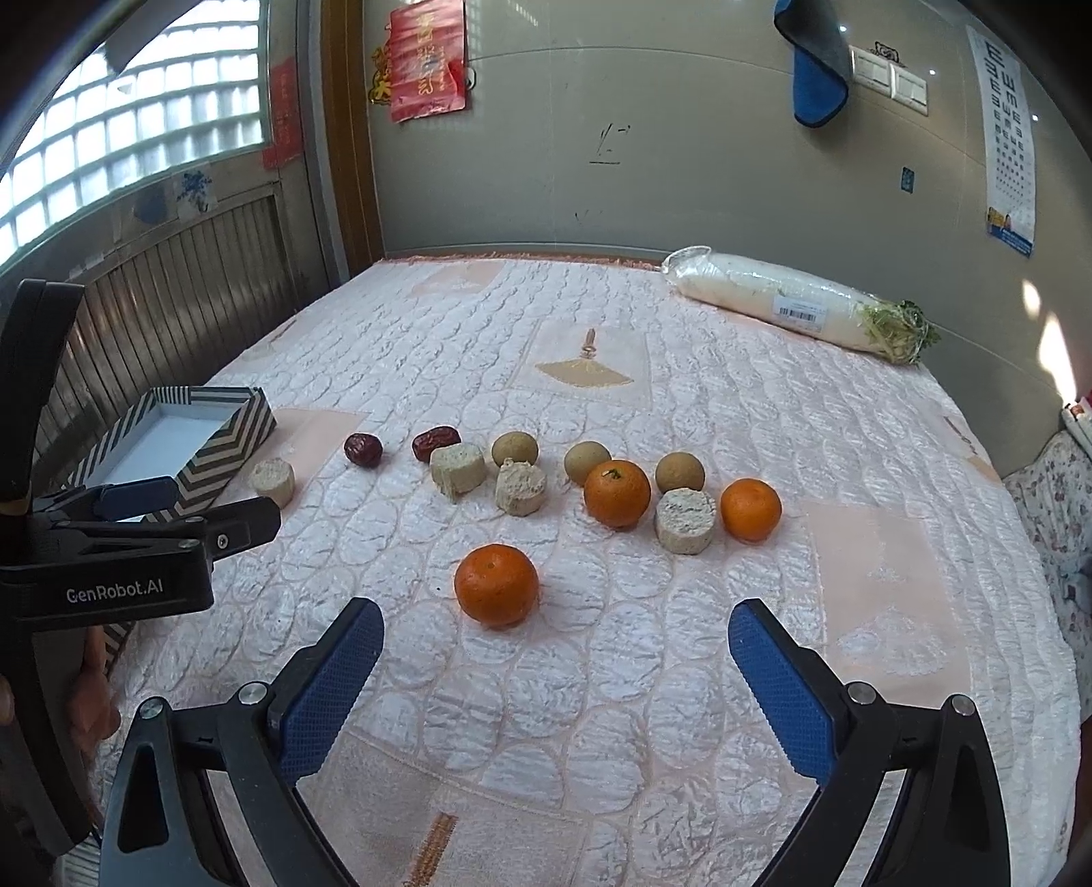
### Consider two claims. First: the lone orange at (497, 584) is farther from the lens than the wrapped white radish at (799, 304). Second: the wrapped white radish at (799, 304) is farther from the lens than the lone orange at (497, 584). Which one is wrong, the first claim or the second claim?
the first claim

### Which of the wrapped white radish at (799, 304) or the lone orange at (497, 584) would a right-to-left scan of the image pass over second?
the lone orange

### Shove the wrapped white radish at (799, 304) toward the lone orange at (497, 584): does it go right or left in this picture?
left

